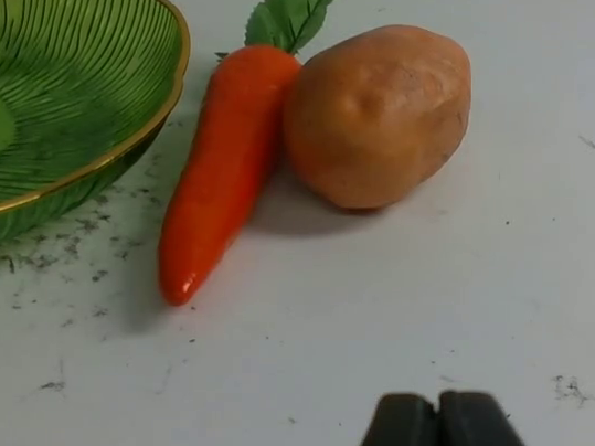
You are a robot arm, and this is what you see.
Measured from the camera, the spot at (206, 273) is 0.347 m away.
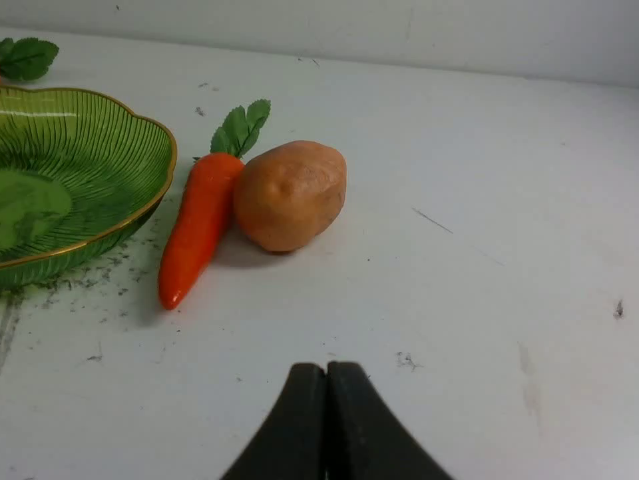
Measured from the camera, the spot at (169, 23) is 0.727 m away.
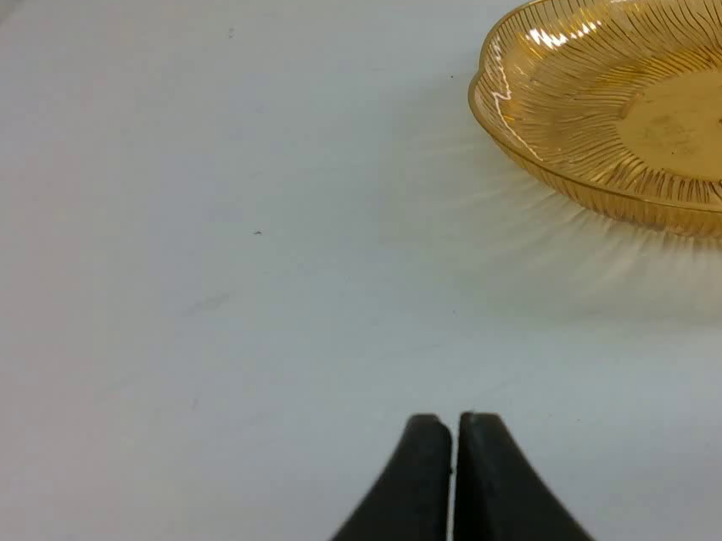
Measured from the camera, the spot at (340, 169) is 0.408 m away.
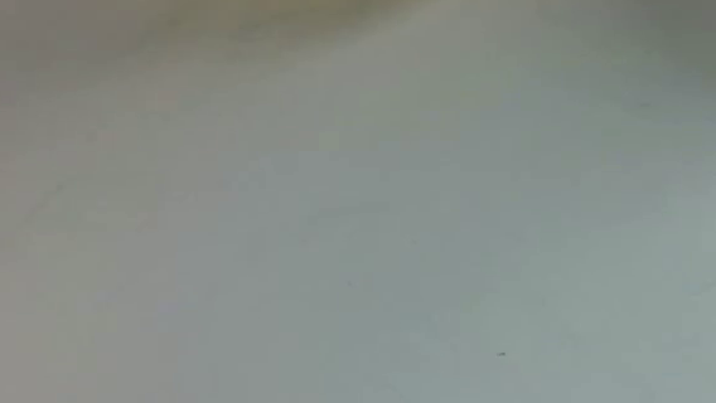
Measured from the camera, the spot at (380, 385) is 0.288 m away.
